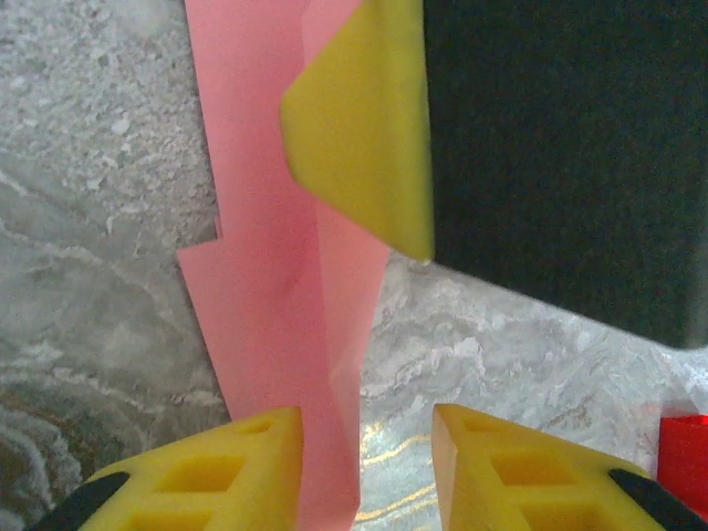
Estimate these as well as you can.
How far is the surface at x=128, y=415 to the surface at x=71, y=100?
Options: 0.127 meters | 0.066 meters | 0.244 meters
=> 0.066 meters
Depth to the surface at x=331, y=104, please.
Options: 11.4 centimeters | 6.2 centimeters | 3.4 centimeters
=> 6.2 centimeters
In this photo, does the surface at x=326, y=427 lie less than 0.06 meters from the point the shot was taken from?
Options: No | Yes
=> No
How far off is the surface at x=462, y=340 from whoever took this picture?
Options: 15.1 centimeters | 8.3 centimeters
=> 15.1 centimeters
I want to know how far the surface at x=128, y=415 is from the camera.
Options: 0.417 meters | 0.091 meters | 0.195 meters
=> 0.091 meters
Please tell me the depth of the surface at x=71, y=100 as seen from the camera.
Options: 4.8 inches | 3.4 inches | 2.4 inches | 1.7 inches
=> 3.4 inches
